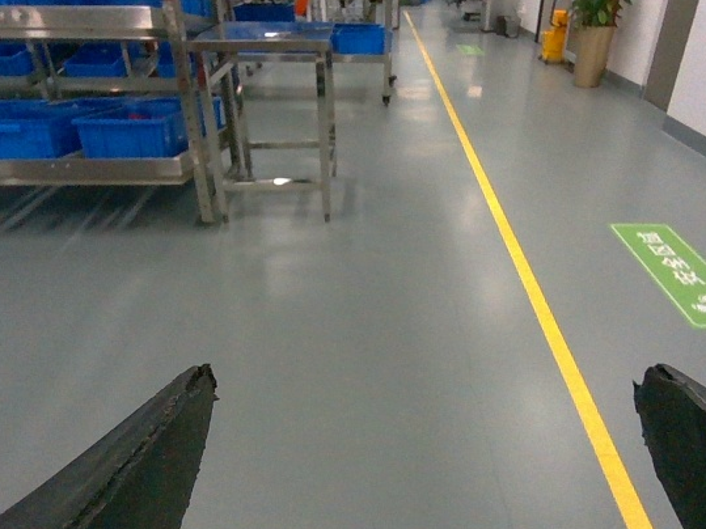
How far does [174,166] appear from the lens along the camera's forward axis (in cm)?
212.8

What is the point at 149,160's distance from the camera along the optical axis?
2112 millimetres

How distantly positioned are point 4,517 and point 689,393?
4.05 inches

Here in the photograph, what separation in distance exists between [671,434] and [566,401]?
150.4 cm

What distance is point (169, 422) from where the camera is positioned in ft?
0.27

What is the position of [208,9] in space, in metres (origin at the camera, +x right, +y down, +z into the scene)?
(-0.706, -1.256, 2.607)

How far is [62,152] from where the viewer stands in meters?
2.21

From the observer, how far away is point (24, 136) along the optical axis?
2134 millimetres

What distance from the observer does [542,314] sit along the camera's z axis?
1791 mm

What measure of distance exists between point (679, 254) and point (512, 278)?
0.77 meters

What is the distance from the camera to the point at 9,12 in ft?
6.06

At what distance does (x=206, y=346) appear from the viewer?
5.519 feet

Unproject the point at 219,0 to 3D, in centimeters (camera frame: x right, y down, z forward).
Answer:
(-63.3, -125.8, 251.9)

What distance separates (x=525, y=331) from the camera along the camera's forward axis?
1.71 meters

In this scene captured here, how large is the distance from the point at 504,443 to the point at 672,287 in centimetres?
108.0

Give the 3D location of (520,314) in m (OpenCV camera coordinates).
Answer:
(0.580, 0.175, 1.793)

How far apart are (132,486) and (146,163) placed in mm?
2233

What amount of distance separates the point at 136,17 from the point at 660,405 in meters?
2.11
